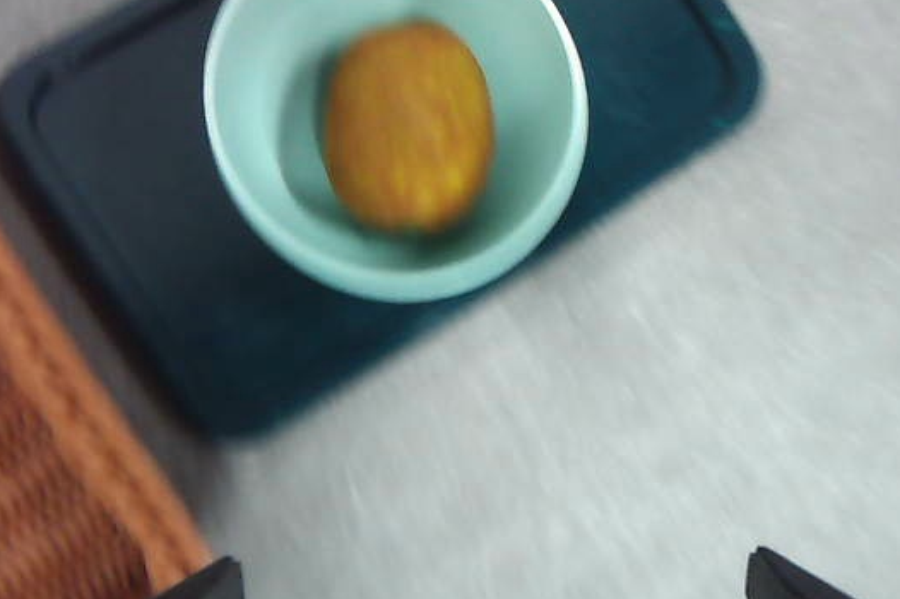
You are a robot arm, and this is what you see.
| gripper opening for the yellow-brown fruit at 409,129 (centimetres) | 5.8 |
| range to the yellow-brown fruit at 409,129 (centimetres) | 26.3 |
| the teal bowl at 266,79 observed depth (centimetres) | 26.8 |
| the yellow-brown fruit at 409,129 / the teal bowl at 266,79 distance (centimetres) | 5.3 |
